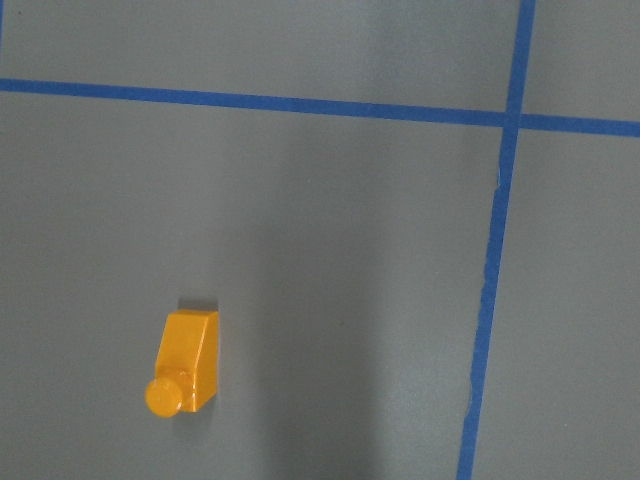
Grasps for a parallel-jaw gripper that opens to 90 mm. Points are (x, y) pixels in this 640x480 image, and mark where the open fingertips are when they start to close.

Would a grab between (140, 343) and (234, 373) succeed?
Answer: Yes

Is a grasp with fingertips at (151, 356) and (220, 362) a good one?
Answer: Yes

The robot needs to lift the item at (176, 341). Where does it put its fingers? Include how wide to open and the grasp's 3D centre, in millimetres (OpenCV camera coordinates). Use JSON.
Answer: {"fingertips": [[151, 355], [221, 360]], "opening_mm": 54, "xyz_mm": [-98, 87, 337]}

